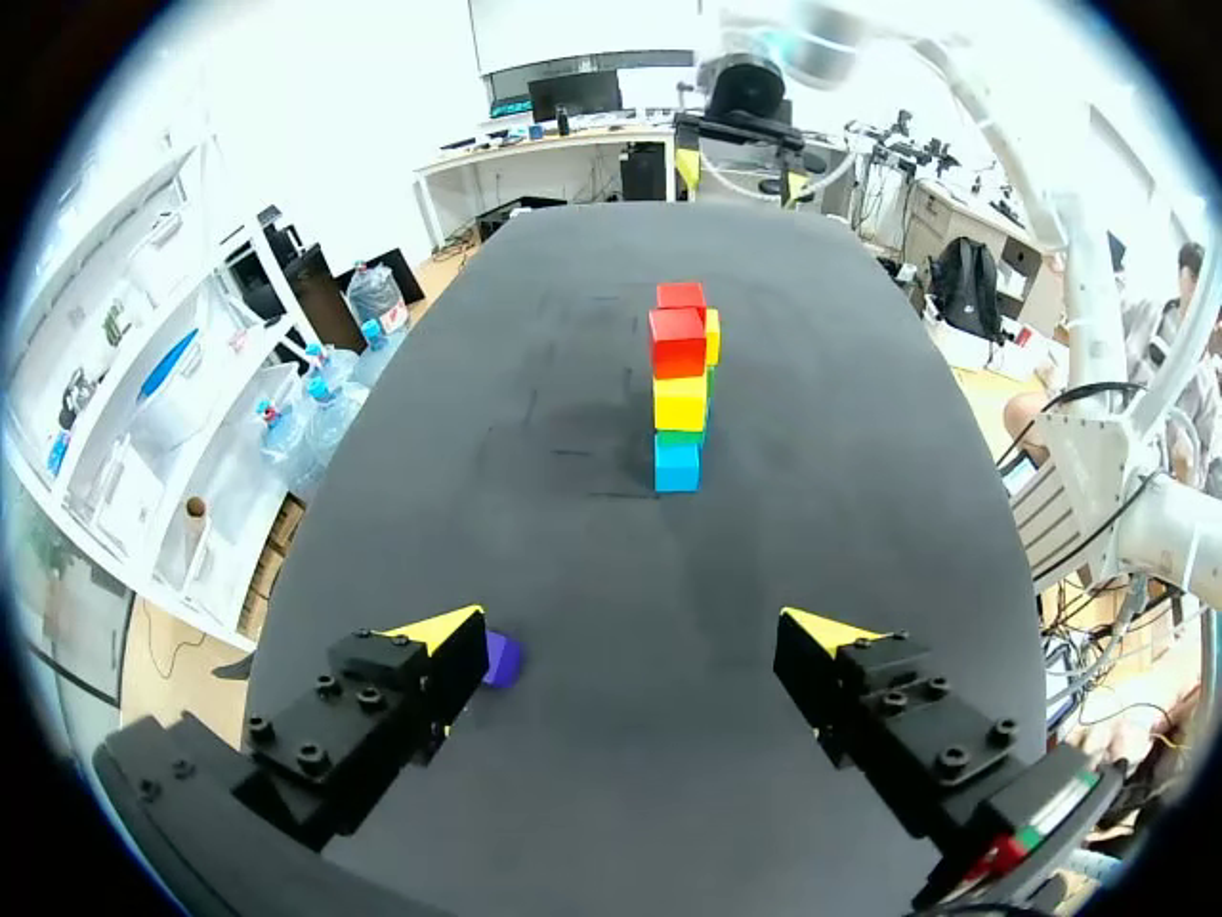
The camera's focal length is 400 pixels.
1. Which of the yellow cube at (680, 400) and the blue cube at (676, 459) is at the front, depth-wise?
Pretty sure it's the yellow cube.
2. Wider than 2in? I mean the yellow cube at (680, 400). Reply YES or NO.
NO
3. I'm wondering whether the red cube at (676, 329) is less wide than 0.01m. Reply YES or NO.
NO
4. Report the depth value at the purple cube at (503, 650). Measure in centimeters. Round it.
20cm, roughly.
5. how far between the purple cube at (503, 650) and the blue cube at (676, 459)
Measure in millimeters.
Around 166mm.
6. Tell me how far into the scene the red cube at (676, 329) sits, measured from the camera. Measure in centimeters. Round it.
Looks like 21cm.
